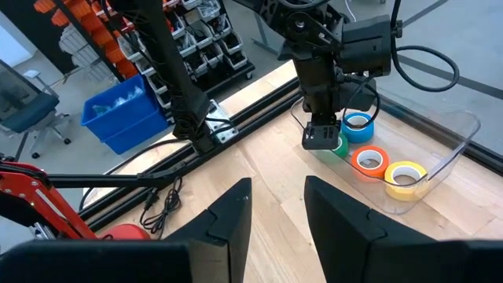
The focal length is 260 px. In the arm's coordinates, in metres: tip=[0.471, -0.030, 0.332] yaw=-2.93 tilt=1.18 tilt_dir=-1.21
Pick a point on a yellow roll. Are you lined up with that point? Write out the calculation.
Yellow roll: pixel (405, 171)
Spot straight below the gripper: below the picture
Error right in the picture ≈ 0.144 m
Error up in the picture ≈ 0.201 m
Picture right, in the arm's axes = (cos(yaw), sin(yaw)) = (cos(-2.93), sin(-2.93)) = (-0.978, -0.210)
Picture up, in the arm's axes = (-sin(yaw), cos(yaw)) = (0.210, -0.978)
Move = error right * picture right + error up * picture up = 0.144 * (-0.978, -0.210) + 0.201 * (0.210, -0.978) = (-0.099, -0.227) m
Goal = tip + move = (0.471, -0.030) + (-0.099, -0.227) = (0.372, -0.257) m
Length of the move = sqrt((-0.099)^2 + (-0.227)^2) = 0.248 m
Lined up (within 0.02 m)? 0.248 >= 0.02, so no
